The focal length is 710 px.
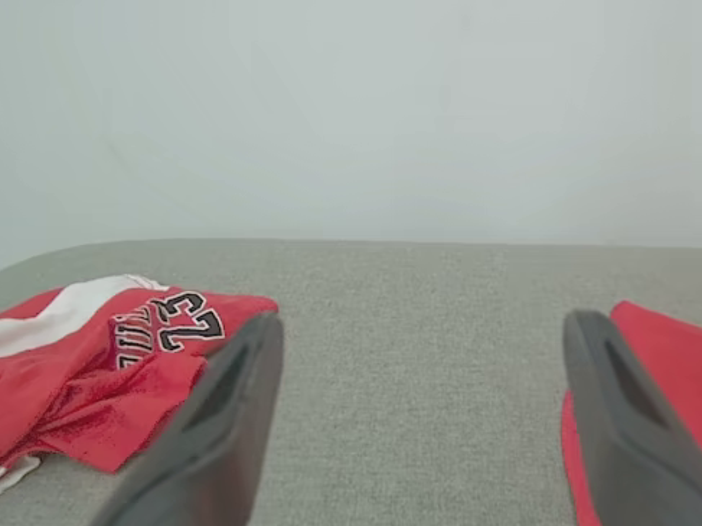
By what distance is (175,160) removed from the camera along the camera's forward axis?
652mm

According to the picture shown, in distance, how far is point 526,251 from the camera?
45.4 cm

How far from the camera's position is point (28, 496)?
275 millimetres

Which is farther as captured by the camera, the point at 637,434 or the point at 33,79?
the point at 33,79

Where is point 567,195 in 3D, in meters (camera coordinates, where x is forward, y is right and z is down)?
(0.622, 0.196, -0.061)

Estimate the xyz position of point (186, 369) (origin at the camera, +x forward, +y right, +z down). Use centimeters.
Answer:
(30.0, -6.9, 4.6)

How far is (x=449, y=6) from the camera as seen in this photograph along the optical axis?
0.574 metres

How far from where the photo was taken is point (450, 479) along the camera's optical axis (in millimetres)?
262

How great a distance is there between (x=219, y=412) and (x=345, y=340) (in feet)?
0.891

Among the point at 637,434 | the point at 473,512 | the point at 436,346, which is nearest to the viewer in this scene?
the point at 637,434

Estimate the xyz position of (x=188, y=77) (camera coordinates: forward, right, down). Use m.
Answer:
(0.622, -0.137, -0.158)

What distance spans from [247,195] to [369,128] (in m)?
0.129

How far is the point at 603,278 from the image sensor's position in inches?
16.20

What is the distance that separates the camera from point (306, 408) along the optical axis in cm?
30.8

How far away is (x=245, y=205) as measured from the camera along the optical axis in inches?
26.03

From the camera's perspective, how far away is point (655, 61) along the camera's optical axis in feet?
1.867

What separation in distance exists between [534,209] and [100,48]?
15.78 inches

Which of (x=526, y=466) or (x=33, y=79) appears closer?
(x=526, y=466)

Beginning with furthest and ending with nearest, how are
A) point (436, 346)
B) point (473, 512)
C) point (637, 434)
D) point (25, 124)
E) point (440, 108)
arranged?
point (25, 124)
point (440, 108)
point (436, 346)
point (473, 512)
point (637, 434)

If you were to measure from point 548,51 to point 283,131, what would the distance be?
0.775 ft

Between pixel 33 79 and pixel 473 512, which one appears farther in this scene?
pixel 33 79

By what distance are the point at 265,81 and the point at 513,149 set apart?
22.1cm

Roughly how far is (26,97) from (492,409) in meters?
0.533
